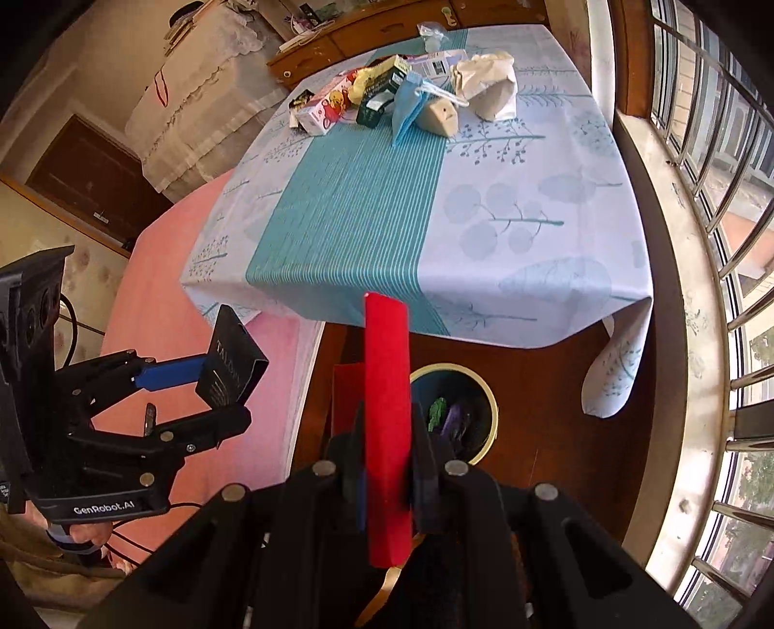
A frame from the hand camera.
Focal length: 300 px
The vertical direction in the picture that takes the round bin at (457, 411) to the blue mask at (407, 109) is up.
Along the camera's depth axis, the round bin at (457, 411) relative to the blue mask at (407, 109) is farther.
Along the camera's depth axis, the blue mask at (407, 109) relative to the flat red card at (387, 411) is farther.
